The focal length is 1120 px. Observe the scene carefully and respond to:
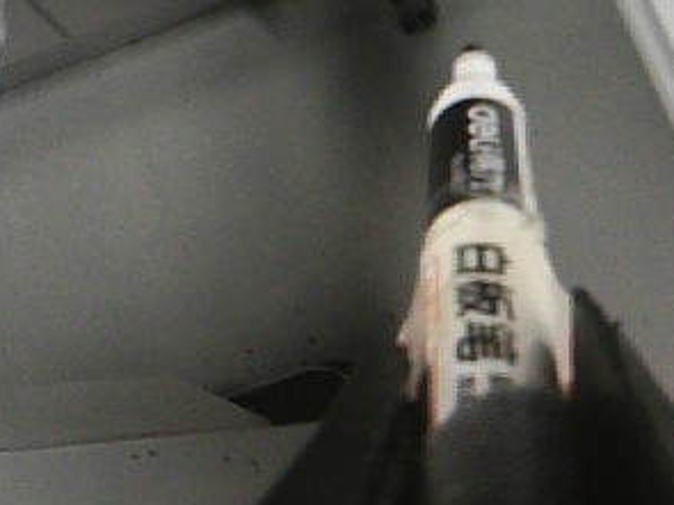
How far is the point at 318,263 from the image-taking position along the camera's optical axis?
47.10 inches

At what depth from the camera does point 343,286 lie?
3.877ft

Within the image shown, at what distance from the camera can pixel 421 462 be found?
0.091 metres

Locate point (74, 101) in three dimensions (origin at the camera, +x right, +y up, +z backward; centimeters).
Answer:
(-30.0, 17.6, -133.7)

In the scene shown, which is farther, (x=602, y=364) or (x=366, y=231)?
(x=366, y=231)

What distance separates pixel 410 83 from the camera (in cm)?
123.5

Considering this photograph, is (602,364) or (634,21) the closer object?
(602,364)

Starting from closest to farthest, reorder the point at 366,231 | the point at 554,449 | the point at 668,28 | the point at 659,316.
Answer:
the point at 554,449
the point at 668,28
the point at 659,316
the point at 366,231

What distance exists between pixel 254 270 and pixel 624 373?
1122 mm

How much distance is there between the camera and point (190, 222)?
1.251m

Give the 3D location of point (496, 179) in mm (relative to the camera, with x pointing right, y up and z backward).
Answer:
(21, 9, -145)

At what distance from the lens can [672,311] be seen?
43.19 inches

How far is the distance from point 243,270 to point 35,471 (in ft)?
1.966

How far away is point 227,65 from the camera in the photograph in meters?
1.300

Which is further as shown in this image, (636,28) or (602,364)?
(636,28)

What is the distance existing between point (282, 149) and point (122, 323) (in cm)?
24.5

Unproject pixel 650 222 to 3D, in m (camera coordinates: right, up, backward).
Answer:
(0.319, 0.028, -1.127)

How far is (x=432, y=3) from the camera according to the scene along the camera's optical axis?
124.9cm

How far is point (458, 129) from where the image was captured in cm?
15.9

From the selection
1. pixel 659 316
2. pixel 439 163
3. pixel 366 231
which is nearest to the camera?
pixel 439 163

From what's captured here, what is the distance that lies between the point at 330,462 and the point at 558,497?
0.058 feet

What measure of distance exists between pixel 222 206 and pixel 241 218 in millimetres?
26

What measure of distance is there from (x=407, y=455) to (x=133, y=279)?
117.8 centimetres
